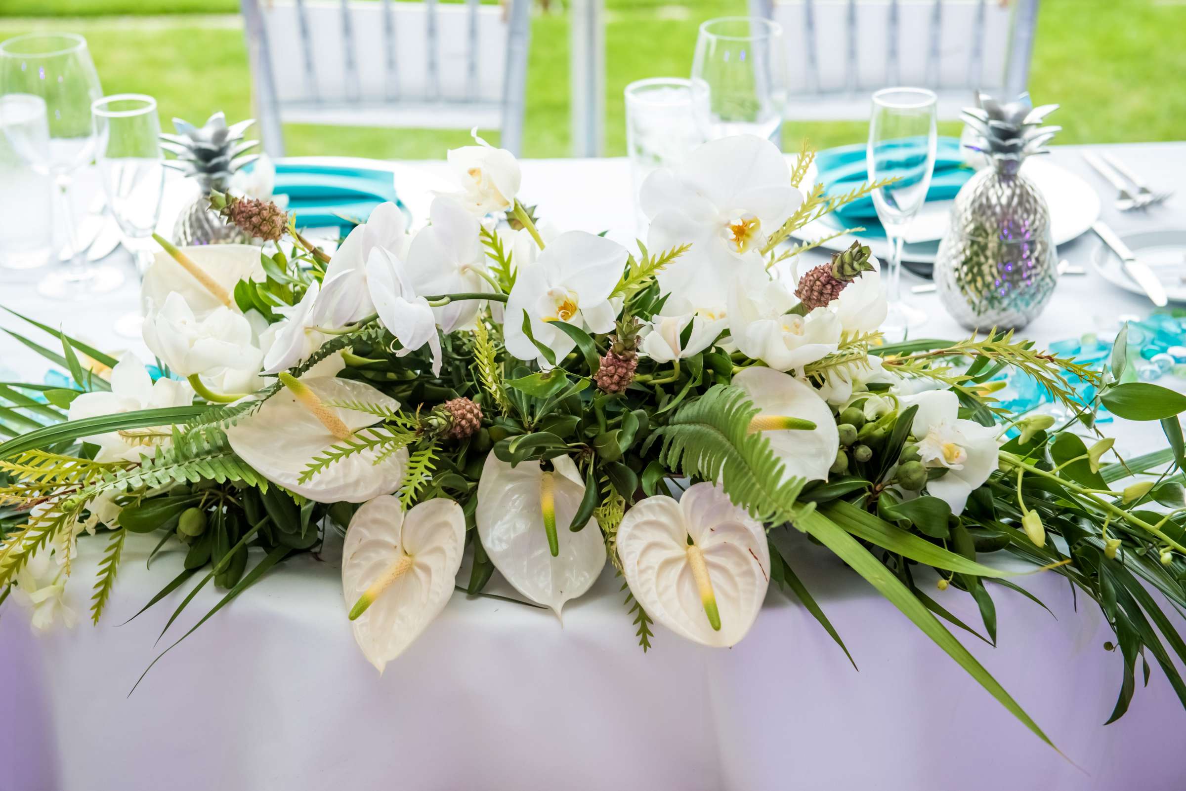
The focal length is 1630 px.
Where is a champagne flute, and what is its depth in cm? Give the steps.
Pixel: (911, 171)
Opposite edges: (897, 329), (904, 88)
Span in pixels = √((904 − 897)² + (329 − 88)²) = 241 px
True span ≈ 20.9 cm
Distance = focal length × true span / span in pixels = 1630 × 20.9 / 241 = 141.4 cm
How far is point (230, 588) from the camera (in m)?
1.048
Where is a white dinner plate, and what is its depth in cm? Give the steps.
Pixel: (938, 212)
Opposite edges: (798, 238), (1097, 195)
Span in pixels = √((1097 − 798)² + (238 − 195)²) = 302 px
True span ≈ 29.9 cm
Distance = focal length × true span / span in pixels = 1630 × 29.9 / 302 = 161.4 cm
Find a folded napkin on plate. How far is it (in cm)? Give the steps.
Pixel: (855, 173)
Opposite edges: (825, 189), (971, 170)
Span in pixels = √((971 − 825)² + (189 − 170)²) = 147 px
True span ≈ 15.2 cm
Distance = focal length × true span / span in pixels = 1630 × 15.2 / 147 = 168.5 cm
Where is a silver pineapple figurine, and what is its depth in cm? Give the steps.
Pixel: (999, 224)
Opposite edges: (989, 328), (1023, 94)
Span in pixels = √((1023 − 989)² + (328 − 94)²) = 236 px
True span ≈ 20.5 cm
Distance = focal length × true span / span in pixels = 1630 × 20.5 / 236 = 141.6 cm
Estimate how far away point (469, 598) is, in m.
1.039
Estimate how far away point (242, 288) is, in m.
1.102
